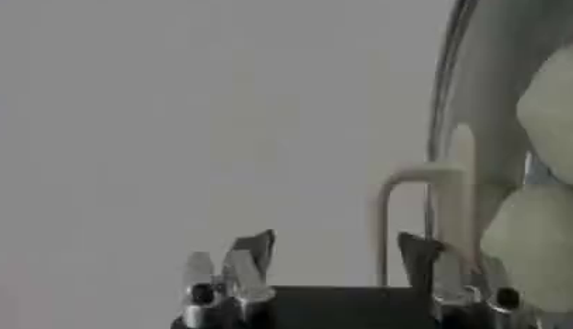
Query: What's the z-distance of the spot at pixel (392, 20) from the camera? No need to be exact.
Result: It's about 20 inches away.
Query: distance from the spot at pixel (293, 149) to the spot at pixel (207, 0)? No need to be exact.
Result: They're about 7 inches apart.
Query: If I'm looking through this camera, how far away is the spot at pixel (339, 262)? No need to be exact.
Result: The spot at pixel (339, 262) sits about 21 inches away.
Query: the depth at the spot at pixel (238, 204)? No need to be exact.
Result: It's about 21 inches away.
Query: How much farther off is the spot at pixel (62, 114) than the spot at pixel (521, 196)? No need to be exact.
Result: 10 inches more distance.
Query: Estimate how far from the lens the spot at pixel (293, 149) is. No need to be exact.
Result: 21 inches from the camera.
